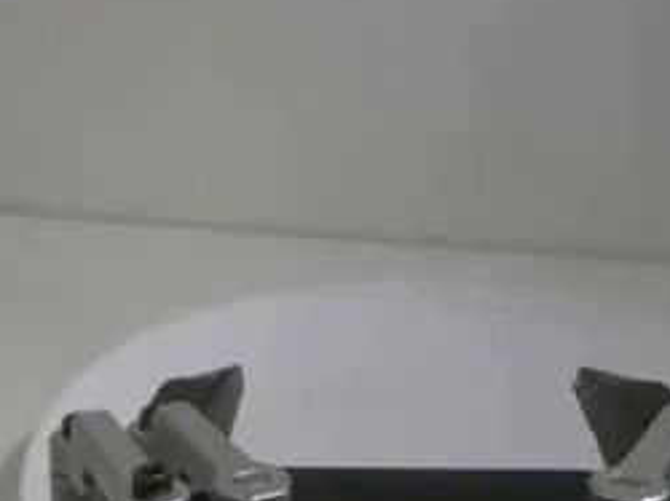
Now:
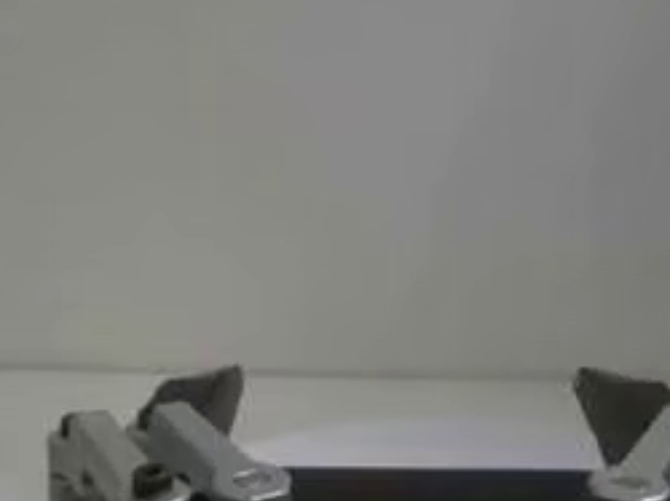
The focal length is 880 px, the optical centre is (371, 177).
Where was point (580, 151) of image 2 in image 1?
[627, 20]
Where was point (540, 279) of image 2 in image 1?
[576, 153]
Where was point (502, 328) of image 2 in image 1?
[534, 200]
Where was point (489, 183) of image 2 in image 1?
[528, 50]
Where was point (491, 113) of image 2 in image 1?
out of view
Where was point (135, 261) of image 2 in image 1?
[168, 116]
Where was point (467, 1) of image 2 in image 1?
out of view
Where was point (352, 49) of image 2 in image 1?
out of view
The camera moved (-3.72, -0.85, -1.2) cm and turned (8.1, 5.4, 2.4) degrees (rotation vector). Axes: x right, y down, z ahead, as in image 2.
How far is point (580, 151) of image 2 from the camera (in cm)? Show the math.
Match in image 1: (627, 20)
Lens distortion: small
Without the rotation = (627, 20) rotated by (-8.1, -5.4, -2.4) degrees = (532, 140)
Parallax in x = 532 − 580 = -48 px
Pixels from centre = 532 − 371 = 161 px
Depth = (focal length × move right − pixels from centre × move ahead) ÷ parallax = (880 × (-3.72) − 161 × (-1.2)) ÷ (-48) = (-3273.6 − (-193.2)) ÷ (-48) = -3080.4 ÷ (-48) = 64.2 cm
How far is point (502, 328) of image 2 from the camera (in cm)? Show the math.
Match in image 1: (534, 200)
Lens distortion: small
Without the rotation = (534, 200) rotated by (-8.1, -5.4, -2.4) degrees = (454, 320)
Parallax in x = 454 − 502 = -48 px
Pixels from centre = 454 − 371 = 83 px
Depth = (focal length × move right − pixels from centre × move ahead) ÷ parallax = (880 × (-3.72) − 83 × (-1.2)) ÷ (-48) = (-3273.6 − (-99.6)) ÷ (-48) = -3174 ÷ (-48) = 66.1 cm
